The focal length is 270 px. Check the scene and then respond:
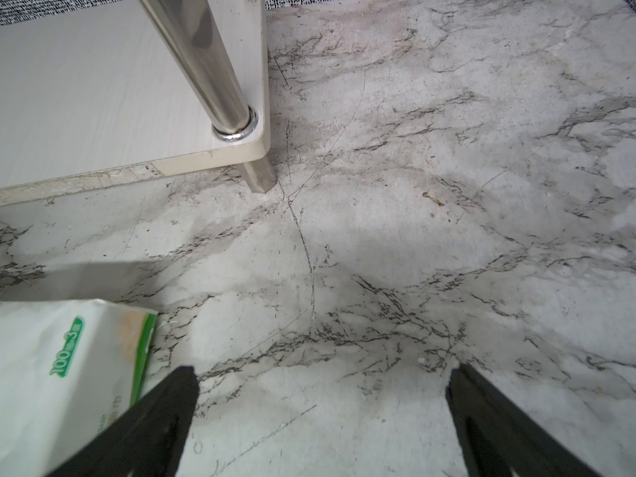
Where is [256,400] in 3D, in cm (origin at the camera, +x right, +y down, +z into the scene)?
(-3.9, 9.6, 17.3)

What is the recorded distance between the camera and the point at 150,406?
77 mm

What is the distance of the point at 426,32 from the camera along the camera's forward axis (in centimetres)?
28.6

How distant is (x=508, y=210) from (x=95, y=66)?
1.147 ft

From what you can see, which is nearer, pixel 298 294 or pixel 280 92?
pixel 298 294

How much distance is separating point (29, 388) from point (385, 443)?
18.8cm

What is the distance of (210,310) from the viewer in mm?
200

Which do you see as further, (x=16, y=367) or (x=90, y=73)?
(x=90, y=73)

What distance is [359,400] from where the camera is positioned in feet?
0.545

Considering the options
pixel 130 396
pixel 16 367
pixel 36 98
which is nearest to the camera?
pixel 16 367

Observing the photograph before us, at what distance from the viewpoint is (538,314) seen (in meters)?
0.171

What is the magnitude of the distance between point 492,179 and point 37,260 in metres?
0.389

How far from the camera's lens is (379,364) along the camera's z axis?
172mm

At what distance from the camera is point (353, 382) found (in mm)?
170

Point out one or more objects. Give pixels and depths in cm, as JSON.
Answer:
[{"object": "white boxes", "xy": [33, 372], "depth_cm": 14.0}, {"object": "shelf leg", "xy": [235, 123], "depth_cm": 16.7}]

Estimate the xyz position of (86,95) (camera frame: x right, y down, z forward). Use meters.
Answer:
(-0.180, -0.103, 0.207)

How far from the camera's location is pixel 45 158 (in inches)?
7.27

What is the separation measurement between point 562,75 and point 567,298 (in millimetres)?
201
